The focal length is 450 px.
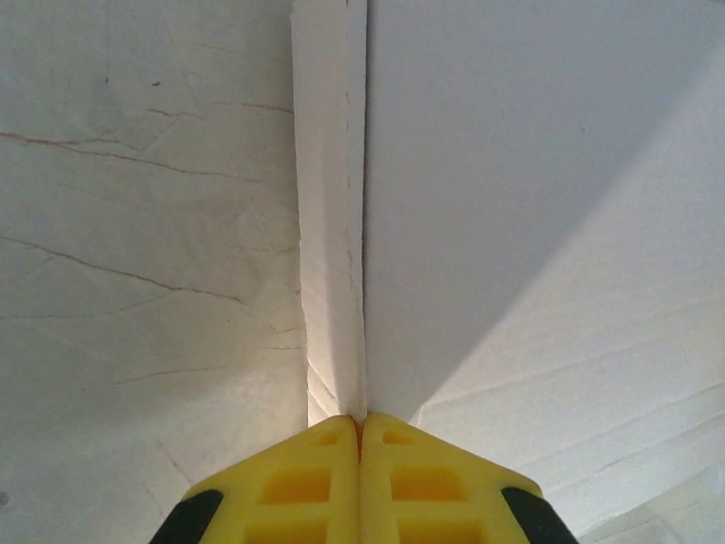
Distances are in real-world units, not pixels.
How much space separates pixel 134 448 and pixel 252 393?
0.028m

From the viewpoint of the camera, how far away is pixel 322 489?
7.1cm

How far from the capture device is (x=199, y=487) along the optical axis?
64 mm

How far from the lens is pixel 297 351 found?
0.111 meters

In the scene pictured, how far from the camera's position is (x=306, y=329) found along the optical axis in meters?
0.110

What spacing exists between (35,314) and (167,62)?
0.175ft

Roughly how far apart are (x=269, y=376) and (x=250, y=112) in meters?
0.061

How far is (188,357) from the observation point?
0.099 m

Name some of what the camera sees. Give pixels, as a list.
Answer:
- box (334, 227)

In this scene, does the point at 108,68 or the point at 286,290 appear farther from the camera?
the point at 286,290

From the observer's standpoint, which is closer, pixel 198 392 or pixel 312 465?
pixel 312 465

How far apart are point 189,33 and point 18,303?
5.9 cm

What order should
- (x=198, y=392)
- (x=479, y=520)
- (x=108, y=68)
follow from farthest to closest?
(x=198, y=392), (x=108, y=68), (x=479, y=520)

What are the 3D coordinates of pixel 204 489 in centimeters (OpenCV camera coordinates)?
(-2.2, 3.1, 6.4)

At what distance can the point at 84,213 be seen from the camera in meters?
0.082

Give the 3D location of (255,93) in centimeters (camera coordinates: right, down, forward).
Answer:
(-2.0, -3.7, 9.0)

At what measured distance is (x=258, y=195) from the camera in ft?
0.315

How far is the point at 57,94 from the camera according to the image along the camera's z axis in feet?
0.248
